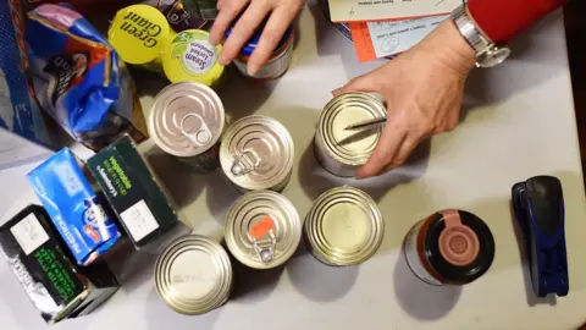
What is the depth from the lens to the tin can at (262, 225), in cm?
74.2
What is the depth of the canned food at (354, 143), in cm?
78.5
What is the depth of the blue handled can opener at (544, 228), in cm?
80.5
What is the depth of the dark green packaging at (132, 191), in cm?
71.2
